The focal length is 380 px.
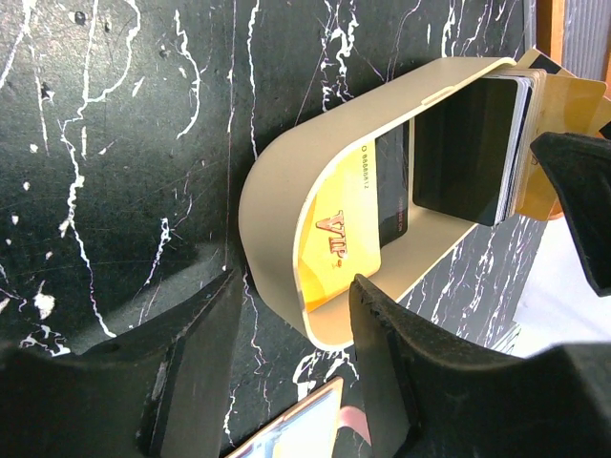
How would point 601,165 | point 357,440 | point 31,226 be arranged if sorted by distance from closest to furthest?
point 31,226
point 601,165
point 357,440

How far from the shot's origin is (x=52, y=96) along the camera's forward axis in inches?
4.11

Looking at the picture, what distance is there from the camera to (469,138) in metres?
0.204

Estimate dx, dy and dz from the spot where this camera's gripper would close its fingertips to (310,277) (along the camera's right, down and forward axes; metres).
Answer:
(0.008, 0.003, 0.031)

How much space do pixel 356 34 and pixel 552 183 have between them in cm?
12.0

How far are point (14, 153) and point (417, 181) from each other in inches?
8.08

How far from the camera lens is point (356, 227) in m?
0.186

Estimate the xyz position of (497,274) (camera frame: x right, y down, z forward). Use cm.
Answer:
(26.2, 5.6, 48.9)

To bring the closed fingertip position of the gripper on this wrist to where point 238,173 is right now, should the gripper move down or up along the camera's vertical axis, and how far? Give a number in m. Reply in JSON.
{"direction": "up", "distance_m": 0.043}

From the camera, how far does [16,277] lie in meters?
0.114

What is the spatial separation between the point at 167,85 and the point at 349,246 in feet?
0.361

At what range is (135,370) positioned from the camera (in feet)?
0.178

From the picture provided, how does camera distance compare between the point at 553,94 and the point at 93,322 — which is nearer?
the point at 93,322

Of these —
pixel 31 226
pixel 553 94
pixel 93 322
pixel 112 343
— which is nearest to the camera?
pixel 112 343

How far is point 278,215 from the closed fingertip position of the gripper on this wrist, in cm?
3.0

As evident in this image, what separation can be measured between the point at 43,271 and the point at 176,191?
1.98 inches

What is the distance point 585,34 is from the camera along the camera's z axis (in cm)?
38.7

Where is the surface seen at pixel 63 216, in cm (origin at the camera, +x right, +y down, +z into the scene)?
(-7.4, -0.5, 11.7)

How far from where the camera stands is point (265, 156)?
0.148 m

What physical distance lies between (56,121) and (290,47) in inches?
3.61

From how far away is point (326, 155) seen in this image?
0.130 meters

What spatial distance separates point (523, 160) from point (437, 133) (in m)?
0.051

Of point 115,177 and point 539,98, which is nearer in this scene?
point 115,177

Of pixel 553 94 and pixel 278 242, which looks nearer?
pixel 278 242

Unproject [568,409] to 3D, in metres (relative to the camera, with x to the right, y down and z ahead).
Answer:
(0.023, 0.015, 0.032)

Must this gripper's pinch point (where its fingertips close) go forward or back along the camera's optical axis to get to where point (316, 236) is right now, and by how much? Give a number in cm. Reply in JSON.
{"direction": "forward", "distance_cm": 2.2}

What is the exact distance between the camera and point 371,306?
0.103 metres
